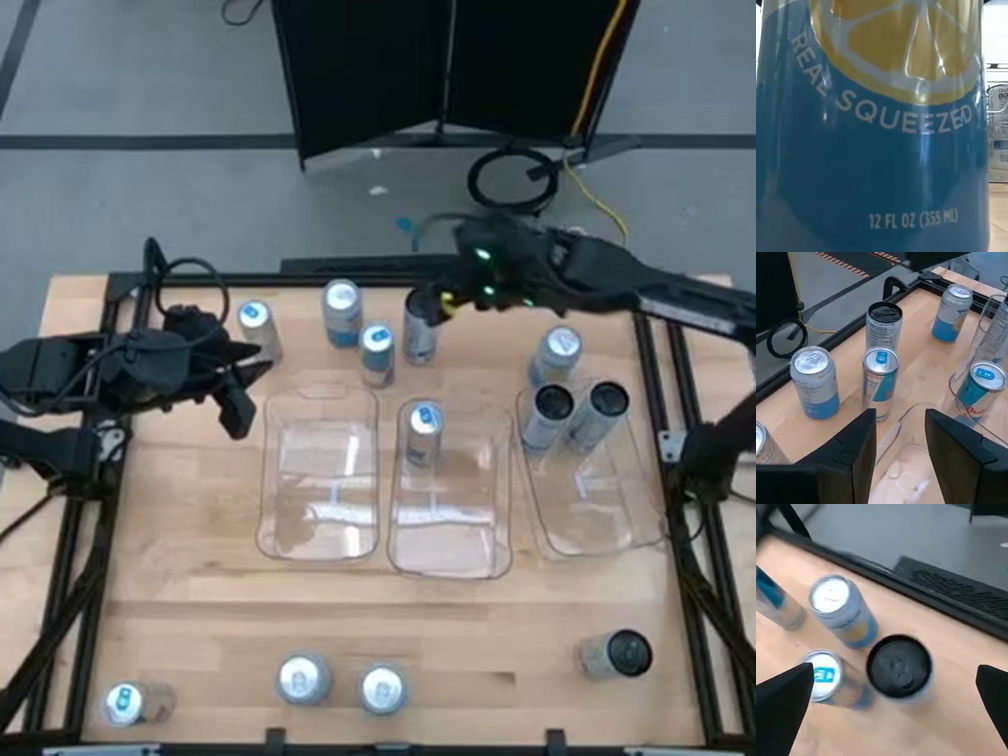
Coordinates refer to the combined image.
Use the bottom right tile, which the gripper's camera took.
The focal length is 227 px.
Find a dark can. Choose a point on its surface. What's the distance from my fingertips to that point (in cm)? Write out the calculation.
Where the fingertips would meet: pixel (896, 669), depth ≈ 10.9 cm
Dark can: pixel (899, 665), depth ≈ 18.6 cm
Ahead = object depth - fingertip depth = 18.6 - 10.9 = 7.7 cm
Right of the fingertips ≈ 1.0 cm
Down from the fingertips ≈ 0.9 cm
Total distance = √(ahead² + right² + down²) = √(7.7² + 1.0² + 0.9²) = 7.8 cm
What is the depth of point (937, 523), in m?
1.523
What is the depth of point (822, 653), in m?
0.232
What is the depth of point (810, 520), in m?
1.883
